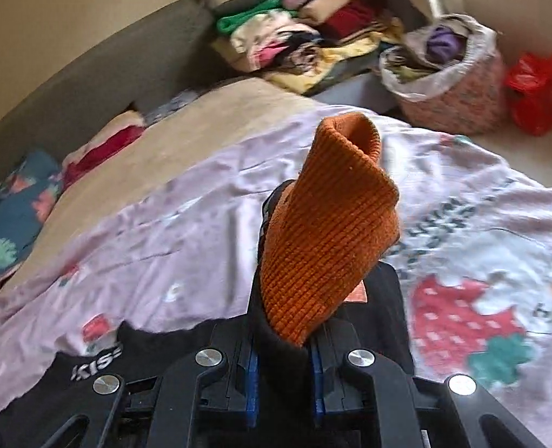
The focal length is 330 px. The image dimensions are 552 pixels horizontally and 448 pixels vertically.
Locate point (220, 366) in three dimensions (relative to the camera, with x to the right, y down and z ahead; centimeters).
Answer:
(-1.4, 3.6, 7.7)

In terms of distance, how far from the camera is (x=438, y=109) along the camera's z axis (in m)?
1.14

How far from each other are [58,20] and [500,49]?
259.0 cm

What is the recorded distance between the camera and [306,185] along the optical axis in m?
0.09

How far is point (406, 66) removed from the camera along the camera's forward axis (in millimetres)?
1201

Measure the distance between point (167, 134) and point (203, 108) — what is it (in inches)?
7.56

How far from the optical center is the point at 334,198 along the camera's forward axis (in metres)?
0.09

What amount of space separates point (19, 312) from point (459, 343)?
79.0cm

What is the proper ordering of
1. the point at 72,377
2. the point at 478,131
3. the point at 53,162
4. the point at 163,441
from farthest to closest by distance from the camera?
the point at 53,162 > the point at 478,131 > the point at 72,377 > the point at 163,441

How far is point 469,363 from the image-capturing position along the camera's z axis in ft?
0.63

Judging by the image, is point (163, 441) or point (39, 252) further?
point (39, 252)

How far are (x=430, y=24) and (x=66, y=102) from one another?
2064 millimetres

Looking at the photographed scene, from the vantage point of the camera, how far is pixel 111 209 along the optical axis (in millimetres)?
851

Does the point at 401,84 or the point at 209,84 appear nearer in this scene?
the point at 401,84

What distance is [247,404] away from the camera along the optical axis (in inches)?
2.73

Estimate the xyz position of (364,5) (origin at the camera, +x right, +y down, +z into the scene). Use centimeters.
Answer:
(43.7, -108.3, 135.2)

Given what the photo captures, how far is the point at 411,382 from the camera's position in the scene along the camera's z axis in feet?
0.23

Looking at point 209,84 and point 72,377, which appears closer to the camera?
point 72,377

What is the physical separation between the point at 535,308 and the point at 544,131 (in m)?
1.25

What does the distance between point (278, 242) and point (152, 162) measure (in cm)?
104.6

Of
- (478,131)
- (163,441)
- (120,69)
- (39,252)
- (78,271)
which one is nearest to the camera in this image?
(163,441)

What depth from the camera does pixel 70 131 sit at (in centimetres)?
168.6

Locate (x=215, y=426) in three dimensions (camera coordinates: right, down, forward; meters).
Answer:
(-0.015, 0.049, 0.069)
